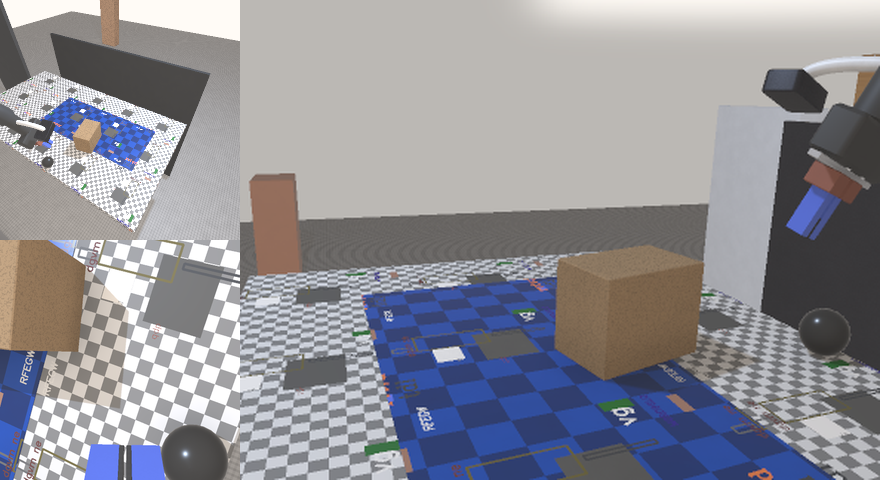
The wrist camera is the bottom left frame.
- Fingers closer to the box or the ball?
= ball
